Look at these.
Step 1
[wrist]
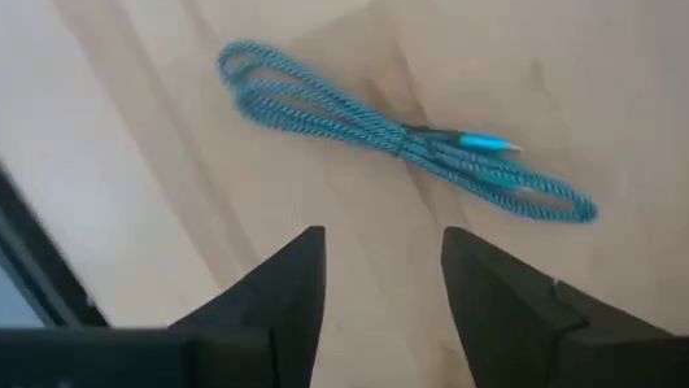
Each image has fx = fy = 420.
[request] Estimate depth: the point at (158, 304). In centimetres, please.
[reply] 20.1 centimeters.
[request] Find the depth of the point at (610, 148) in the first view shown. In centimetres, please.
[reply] 16.4 centimeters.
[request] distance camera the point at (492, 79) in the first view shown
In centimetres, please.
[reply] 15.9 centimeters.
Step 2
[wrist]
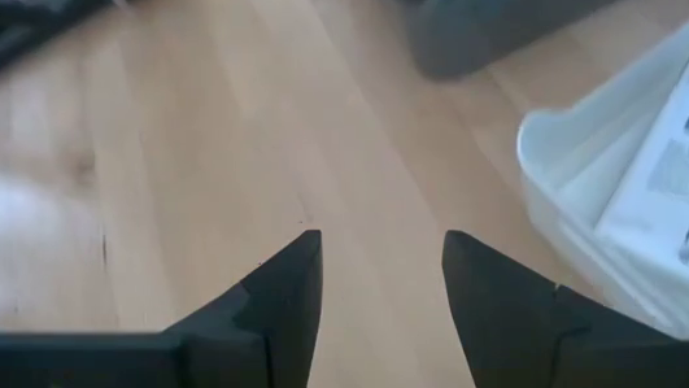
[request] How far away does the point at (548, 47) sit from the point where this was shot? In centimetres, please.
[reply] 28.5 centimeters.
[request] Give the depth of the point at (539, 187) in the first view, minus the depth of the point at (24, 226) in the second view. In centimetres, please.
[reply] -19.8 centimeters.
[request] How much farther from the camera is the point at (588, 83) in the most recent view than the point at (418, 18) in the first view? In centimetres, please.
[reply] 11.4 centimeters.
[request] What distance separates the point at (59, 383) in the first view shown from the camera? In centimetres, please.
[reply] 3.4 centimeters.
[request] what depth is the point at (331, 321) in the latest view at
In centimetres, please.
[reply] 25.9 centimeters.
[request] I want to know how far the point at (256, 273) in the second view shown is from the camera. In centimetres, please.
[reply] 7.8 centimeters.
